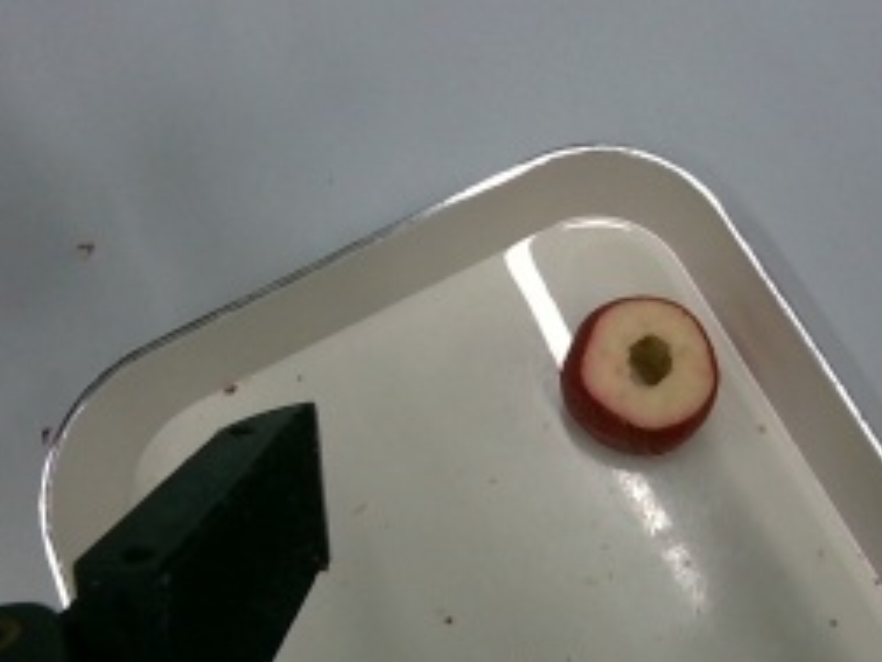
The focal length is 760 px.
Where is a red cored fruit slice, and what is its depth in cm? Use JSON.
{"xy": [638, 373], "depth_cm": 14.7}
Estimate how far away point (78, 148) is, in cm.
19.2
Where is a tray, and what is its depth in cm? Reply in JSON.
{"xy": [607, 628], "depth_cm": 15.1}
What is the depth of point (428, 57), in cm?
19.5
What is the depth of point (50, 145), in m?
0.192
